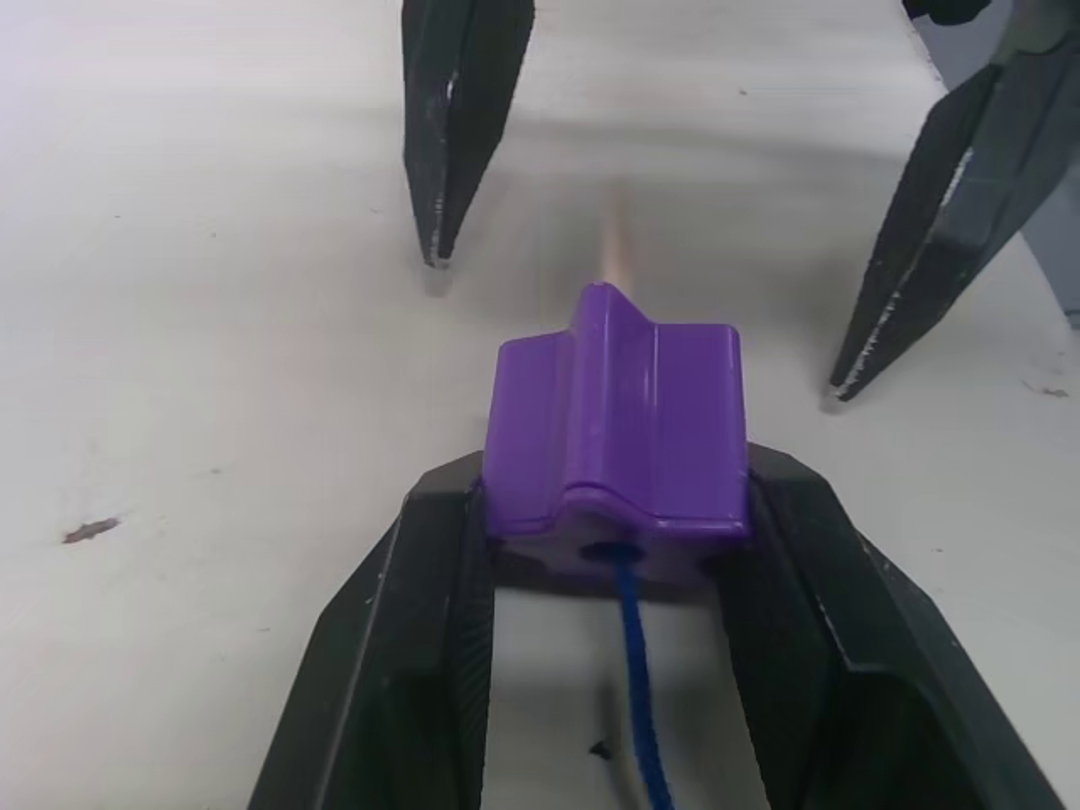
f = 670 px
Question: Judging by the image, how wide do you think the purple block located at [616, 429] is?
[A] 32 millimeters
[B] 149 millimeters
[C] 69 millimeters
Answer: A

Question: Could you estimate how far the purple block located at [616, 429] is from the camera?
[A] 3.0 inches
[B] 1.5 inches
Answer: A

